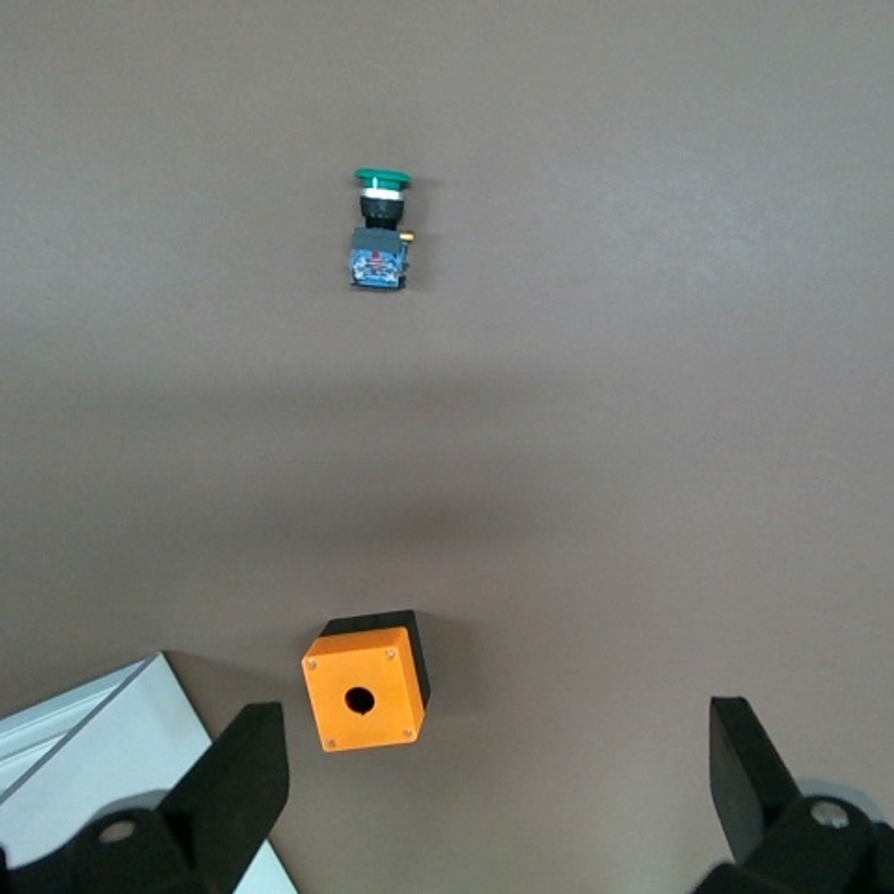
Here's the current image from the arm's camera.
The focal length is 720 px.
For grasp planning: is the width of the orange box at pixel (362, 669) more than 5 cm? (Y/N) Y
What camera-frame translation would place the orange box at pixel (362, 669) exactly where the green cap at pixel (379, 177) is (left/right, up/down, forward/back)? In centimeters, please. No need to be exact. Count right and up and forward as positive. (2, 34, -4)
